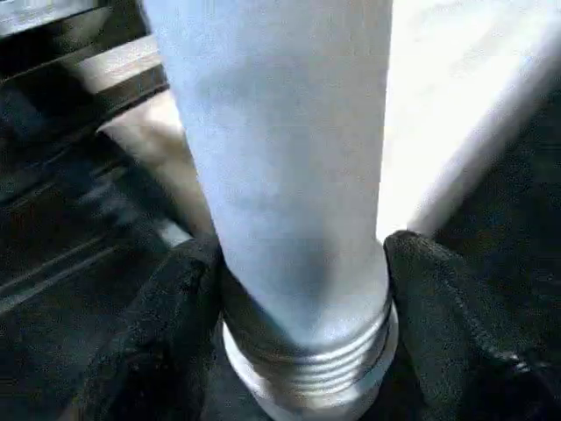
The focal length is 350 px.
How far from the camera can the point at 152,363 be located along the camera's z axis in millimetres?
61

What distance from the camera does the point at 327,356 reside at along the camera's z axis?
0.276 ft

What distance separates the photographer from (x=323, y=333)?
0.268 ft

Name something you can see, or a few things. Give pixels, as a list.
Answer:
- upright leg [289,202]
